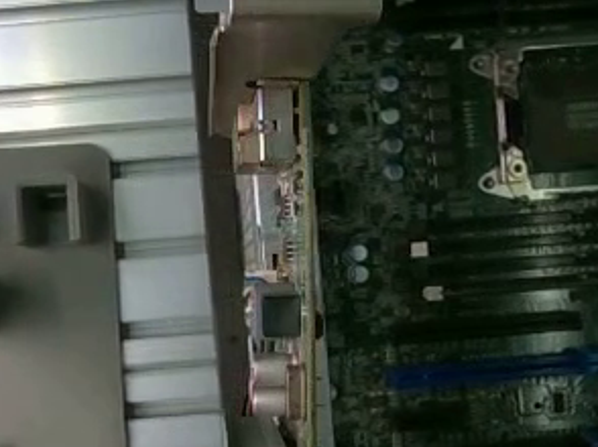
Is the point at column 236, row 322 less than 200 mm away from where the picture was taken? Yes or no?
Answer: No
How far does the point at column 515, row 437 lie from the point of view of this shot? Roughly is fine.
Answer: About 382 mm
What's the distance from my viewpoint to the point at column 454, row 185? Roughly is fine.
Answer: About 383 mm
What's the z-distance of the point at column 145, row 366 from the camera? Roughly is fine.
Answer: About 387 mm
